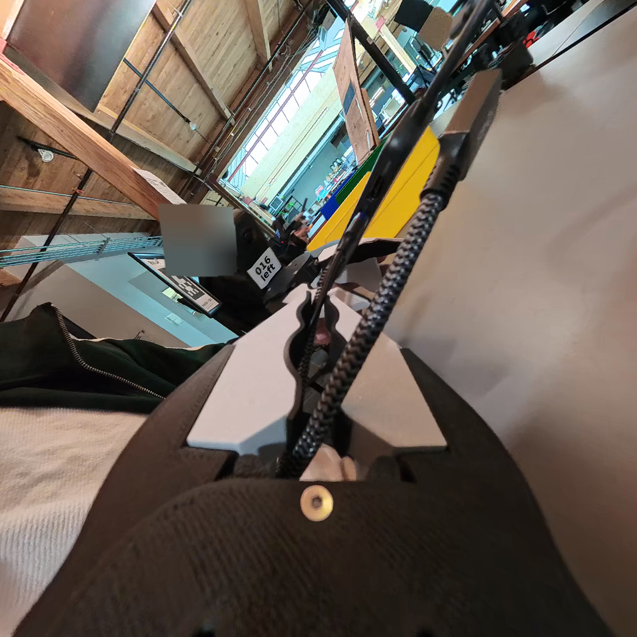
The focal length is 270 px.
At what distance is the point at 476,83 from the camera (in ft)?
0.275

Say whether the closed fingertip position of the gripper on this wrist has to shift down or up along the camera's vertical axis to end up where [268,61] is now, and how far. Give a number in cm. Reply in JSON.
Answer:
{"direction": "up", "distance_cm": 467.4}

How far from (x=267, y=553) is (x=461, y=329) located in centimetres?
21.9

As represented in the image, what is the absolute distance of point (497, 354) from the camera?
180 mm

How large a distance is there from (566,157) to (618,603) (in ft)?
1.081

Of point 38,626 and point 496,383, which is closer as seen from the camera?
point 38,626

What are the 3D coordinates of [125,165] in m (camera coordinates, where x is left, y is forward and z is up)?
(1.232, 1.710, 0.978)

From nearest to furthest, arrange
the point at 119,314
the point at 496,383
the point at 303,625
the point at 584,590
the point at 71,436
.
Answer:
the point at 303,625, the point at 584,590, the point at 496,383, the point at 71,436, the point at 119,314

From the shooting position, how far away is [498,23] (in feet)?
5.432

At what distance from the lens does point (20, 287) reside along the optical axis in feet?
11.254

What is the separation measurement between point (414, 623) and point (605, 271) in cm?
21.0

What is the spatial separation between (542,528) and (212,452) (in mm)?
68

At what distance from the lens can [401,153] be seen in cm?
10.0

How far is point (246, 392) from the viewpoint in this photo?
77mm

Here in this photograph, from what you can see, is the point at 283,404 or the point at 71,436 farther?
the point at 71,436

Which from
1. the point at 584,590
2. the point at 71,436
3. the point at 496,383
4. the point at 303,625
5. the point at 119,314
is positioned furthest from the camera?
the point at 119,314

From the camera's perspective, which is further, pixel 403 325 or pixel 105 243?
pixel 105 243

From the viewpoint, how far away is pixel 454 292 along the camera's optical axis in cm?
25.9

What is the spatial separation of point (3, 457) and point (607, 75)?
0.651 meters

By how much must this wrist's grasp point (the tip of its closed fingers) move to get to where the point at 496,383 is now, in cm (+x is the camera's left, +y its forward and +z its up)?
(-11.1, 1.4, -5.5)

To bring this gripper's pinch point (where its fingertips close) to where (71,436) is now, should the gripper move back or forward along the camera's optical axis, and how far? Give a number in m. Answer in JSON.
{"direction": "forward", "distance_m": 0.068}

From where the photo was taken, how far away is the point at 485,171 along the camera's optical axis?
0.379 meters

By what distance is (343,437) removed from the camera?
7.5 centimetres

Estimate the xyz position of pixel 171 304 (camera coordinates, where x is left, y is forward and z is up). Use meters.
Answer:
(2.533, 4.591, 0.237)

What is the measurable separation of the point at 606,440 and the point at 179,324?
15.835ft

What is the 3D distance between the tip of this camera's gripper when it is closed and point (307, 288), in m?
0.103

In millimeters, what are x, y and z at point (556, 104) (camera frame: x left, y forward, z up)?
(-305, 343, 275)
